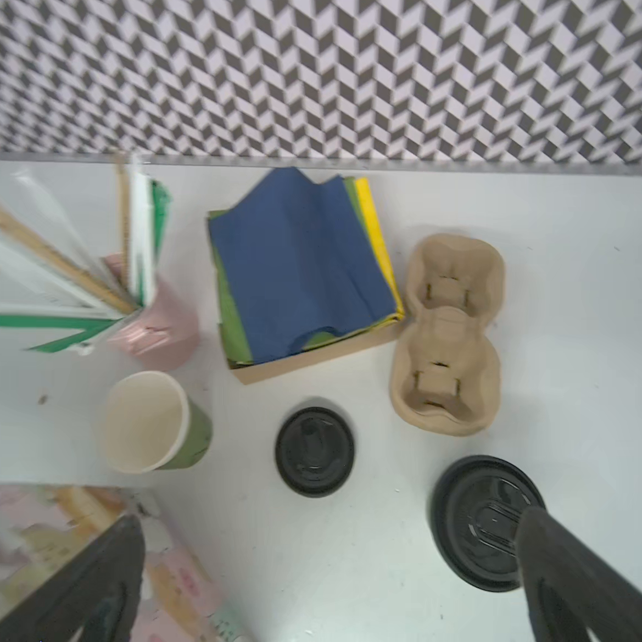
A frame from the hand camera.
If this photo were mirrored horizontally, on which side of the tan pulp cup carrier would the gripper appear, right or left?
right
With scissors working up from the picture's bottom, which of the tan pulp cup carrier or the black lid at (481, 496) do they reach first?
the black lid
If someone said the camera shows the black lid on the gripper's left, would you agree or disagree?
disagree
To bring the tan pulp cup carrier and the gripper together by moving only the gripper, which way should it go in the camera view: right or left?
right
